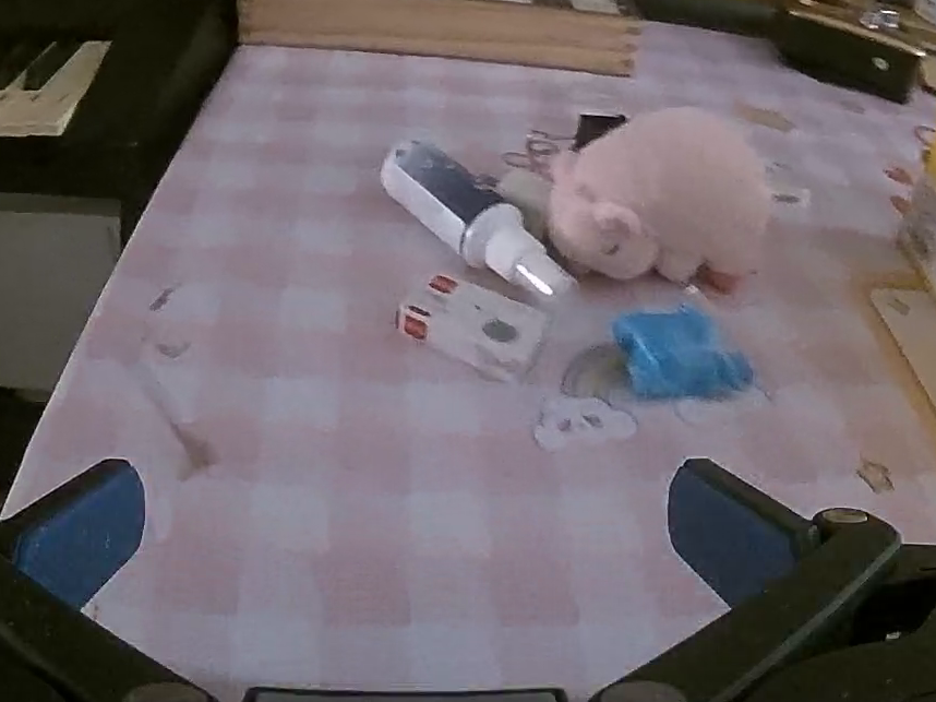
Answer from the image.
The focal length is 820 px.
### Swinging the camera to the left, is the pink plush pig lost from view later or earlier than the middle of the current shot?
earlier

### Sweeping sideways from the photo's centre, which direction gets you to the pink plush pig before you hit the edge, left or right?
right

